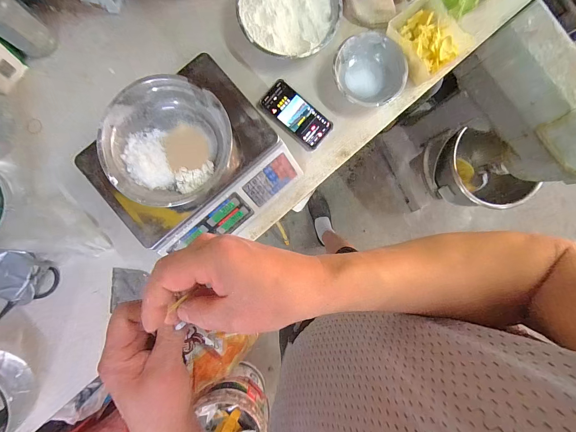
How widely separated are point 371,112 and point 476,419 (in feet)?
2.08

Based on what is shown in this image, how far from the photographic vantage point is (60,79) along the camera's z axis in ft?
2.21

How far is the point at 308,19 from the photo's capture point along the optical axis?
0.65m

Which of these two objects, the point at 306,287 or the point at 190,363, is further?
the point at 190,363

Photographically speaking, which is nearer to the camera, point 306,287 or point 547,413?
point 547,413

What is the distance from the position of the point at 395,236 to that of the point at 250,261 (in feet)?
4.93

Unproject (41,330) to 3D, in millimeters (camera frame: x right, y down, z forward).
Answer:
(-566, 263, 667)

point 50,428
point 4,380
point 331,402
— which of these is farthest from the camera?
point 50,428

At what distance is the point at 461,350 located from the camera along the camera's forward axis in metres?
0.21

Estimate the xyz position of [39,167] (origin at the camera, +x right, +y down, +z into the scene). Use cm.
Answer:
(-56.4, -11.1, 65.9)

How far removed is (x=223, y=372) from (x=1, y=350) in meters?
0.67

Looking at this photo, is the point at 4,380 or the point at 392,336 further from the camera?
the point at 4,380

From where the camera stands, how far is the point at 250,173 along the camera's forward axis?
0.58 metres

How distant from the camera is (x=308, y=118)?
0.67 meters

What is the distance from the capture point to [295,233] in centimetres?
149.3

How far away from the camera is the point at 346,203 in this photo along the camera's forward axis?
5.237ft

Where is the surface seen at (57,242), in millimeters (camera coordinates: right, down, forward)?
(-501, 57, 632)

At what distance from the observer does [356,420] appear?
0.745ft

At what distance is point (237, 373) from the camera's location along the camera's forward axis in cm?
128.9

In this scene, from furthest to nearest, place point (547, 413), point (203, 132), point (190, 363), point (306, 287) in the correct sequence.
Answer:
point (203, 132)
point (190, 363)
point (306, 287)
point (547, 413)

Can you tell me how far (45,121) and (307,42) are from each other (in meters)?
0.64

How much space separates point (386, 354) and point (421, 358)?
0.107ft

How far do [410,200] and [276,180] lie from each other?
3.405 feet
